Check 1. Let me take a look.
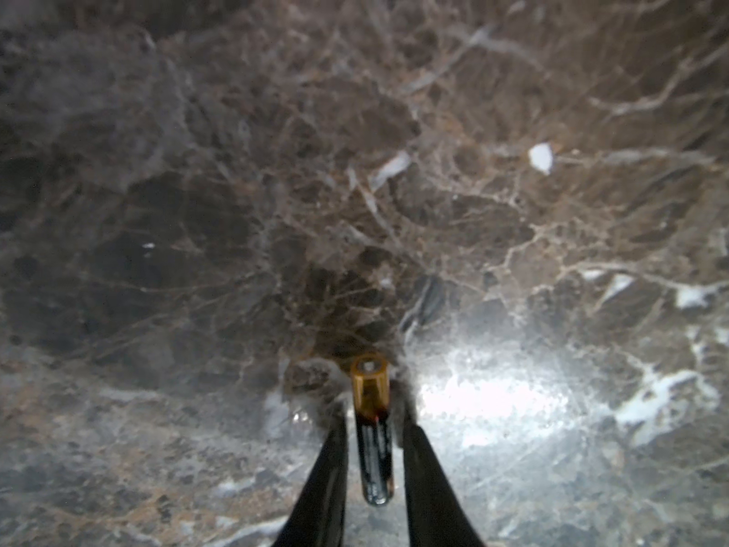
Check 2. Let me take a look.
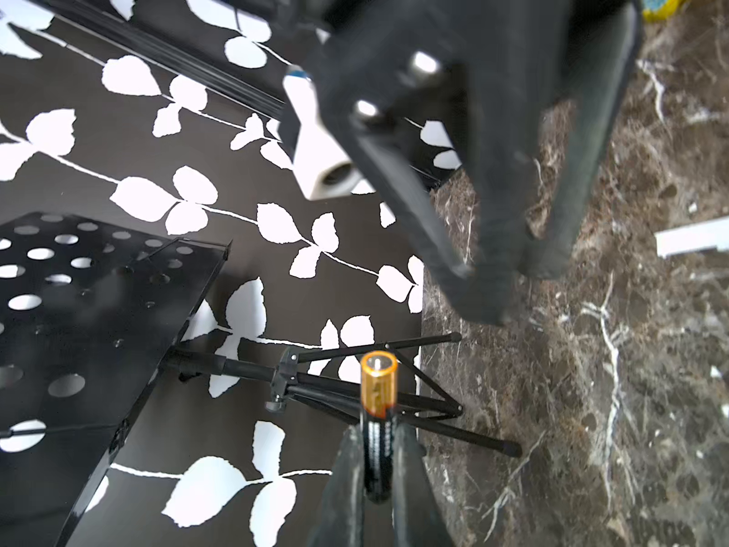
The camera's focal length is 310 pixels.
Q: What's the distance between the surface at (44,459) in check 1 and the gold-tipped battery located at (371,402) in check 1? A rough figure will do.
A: ~102 millimetres
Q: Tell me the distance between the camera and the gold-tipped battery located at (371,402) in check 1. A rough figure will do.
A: ~86 millimetres
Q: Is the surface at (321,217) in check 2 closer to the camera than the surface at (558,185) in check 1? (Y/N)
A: N
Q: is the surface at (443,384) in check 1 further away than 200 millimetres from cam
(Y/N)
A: N
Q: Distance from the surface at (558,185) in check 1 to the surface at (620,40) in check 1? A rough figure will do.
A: ~32 millimetres
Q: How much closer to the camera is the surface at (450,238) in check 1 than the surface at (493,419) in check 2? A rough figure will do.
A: 373 millimetres
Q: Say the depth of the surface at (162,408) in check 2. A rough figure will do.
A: ~472 millimetres
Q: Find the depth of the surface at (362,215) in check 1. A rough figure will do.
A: ~78 millimetres
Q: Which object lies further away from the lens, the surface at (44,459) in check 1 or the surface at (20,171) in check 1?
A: the surface at (44,459) in check 1
